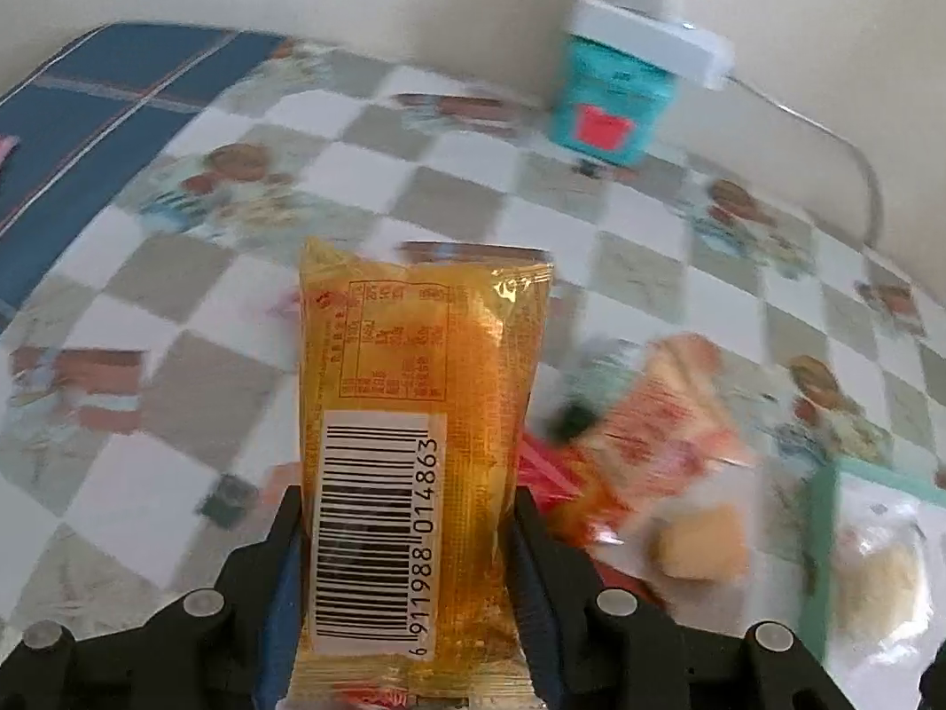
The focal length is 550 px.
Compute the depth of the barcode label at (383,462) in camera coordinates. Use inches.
3.9 in
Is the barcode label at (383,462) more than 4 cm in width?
nope
